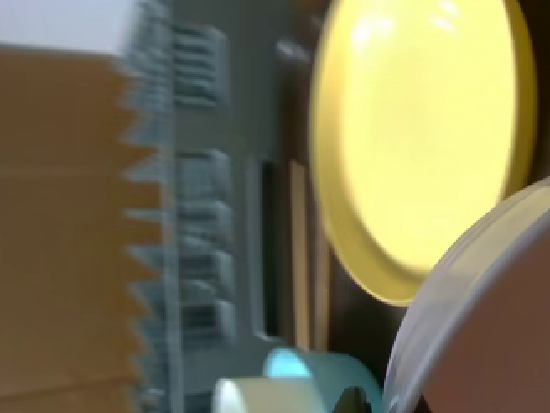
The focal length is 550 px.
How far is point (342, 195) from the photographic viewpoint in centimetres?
34.2

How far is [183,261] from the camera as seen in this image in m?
0.440

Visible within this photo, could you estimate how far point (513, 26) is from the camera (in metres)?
0.189

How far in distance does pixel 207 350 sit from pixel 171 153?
155 millimetres

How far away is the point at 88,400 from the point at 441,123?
3.117 ft

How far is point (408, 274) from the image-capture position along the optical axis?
280mm

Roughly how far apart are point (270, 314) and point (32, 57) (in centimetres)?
81.4

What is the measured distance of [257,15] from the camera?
45.2 centimetres

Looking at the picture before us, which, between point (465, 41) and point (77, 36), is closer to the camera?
point (465, 41)

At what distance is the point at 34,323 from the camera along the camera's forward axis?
1008 millimetres

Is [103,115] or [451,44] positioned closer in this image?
[451,44]

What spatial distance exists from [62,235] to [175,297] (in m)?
0.663

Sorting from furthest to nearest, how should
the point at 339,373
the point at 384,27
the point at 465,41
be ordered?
the point at 339,373
the point at 384,27
the point at 465,41

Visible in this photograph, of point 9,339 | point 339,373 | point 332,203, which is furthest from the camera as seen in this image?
point 9,339

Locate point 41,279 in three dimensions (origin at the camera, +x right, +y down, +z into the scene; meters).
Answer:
(-0.397, 0.128, 1.018)

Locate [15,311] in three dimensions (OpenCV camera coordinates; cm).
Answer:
(-43.2, 18.0, 100.3)

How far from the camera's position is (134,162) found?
1.087 m

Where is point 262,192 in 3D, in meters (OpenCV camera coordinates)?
(-0.008, -0.011, 0.453)

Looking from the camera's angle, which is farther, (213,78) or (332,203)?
(213,78)

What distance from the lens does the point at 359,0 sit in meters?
0.299

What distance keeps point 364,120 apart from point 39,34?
2.798 ft

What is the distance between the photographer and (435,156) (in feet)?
0.851

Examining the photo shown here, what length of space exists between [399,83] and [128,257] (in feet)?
2.805
